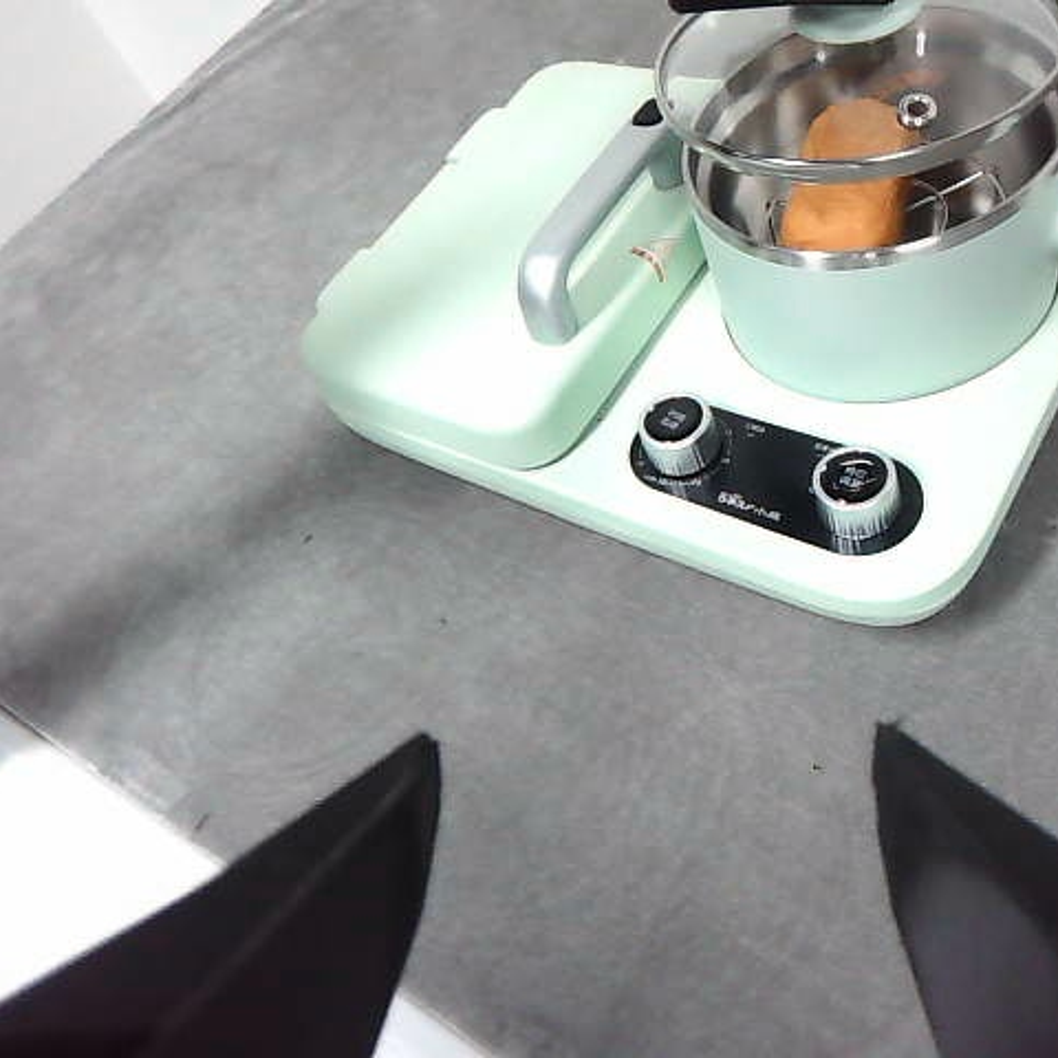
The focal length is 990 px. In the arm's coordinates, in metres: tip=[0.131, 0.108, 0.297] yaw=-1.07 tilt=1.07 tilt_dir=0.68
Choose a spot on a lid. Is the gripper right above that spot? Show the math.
Lid: at (748, 76)
Where the gripper would land: below the picture
Gap right in the picture ≈ 0.007 m
Gap up in the picture ≈ 0.365 m
Picture right, in the arm's axes = (cos(yaw), sin(yaw)) = (cos(-1.07), sin(-1.07)) = (0.480, -0.877)
Picture up, in the arm's axes = (-sin(yaw), cos(yaw)) = (0.877, 0.480)
Move = gap right × picture right + gap up × picture up = 0.007 × (0.480, -0.877) + 0.365 × (0.877, 0.480) = (0.323, 0.169) m
Goal = tip + move = (0.131, 0.108) + (0.323, 0.169) = (0.454, 0.277) m
Length of the move = √(0.323² + 0.169²) = 0.365 m
Lined up (within 0.02 m)? 0.365 ≥ 0.02, so no
